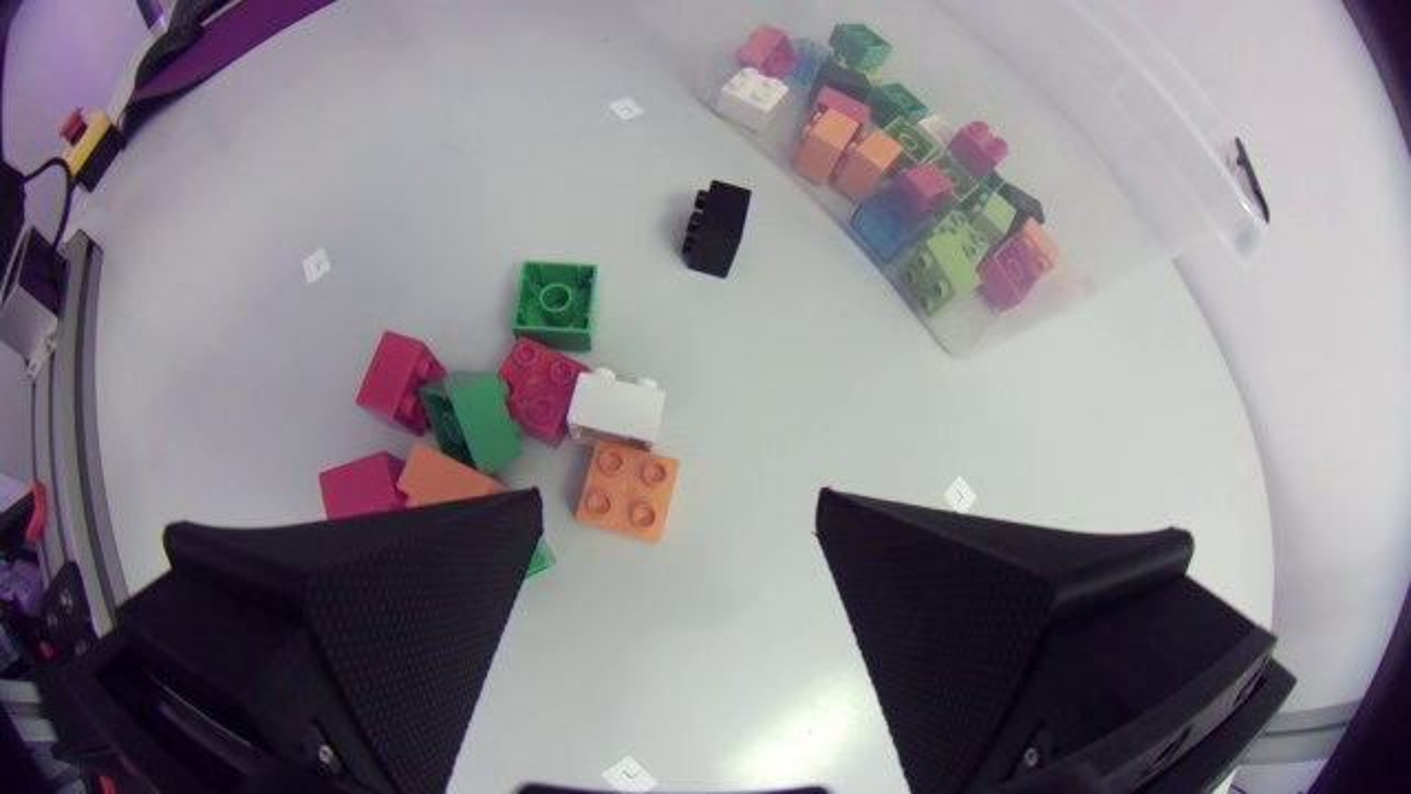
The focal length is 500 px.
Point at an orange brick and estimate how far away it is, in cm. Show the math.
Location: (625, 499)
Opposite edges: (584, 479), (669, 502)
Size in pixels = √((669 − 584)² + (502 − 479)²) = 88 px
Physical size ≈ 3.2 cm
Depth = focal length × physical size ÷ size in pixels = 500 × 3.2 ÷ 88 = 18.2 cm
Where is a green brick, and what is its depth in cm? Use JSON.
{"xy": [552, 320], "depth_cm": 20.0}
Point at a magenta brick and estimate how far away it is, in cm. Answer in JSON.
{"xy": [404, 367], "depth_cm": 16.7}
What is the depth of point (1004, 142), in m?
0.14
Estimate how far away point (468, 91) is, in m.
0.26
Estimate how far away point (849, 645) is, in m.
0.18
